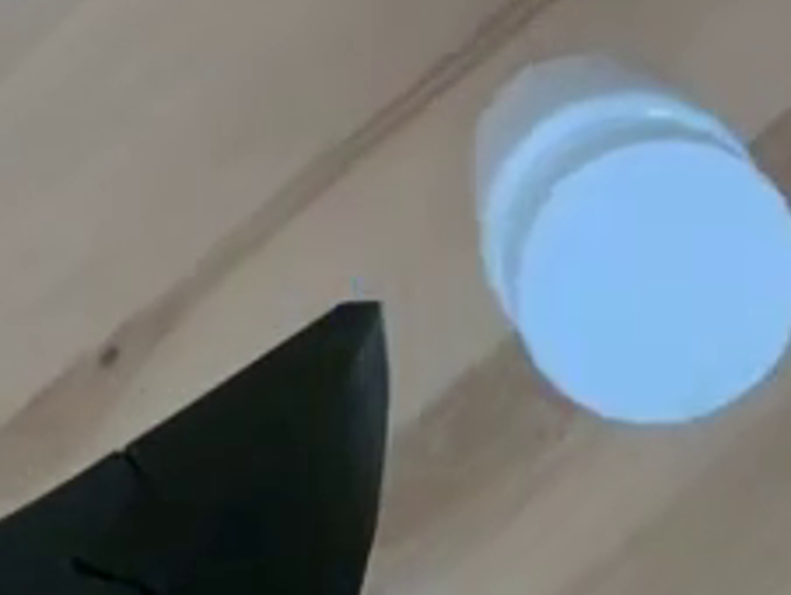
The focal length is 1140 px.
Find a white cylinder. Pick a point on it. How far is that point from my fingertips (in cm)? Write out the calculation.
Where the fingertips would meet: at (646, 332), depth ≈ 11.0 cm
White cylinder: at (638, 225), depth ≈ 13.3 cm
Forward = object depth − fingertip depth = 13.3 − 11.0 = 2.3 cm
Right of the fingertips ≈ 0.1 cm
Down from the fingertips ≈ -0.8 cm
Straight-line distance = √(forward² + right² + down²) = √(2.3² + 0.1² + (-0.8)²) = 2.4 cm
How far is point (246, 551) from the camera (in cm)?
7.0
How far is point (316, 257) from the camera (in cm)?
20.3
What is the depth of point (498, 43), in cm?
19.9
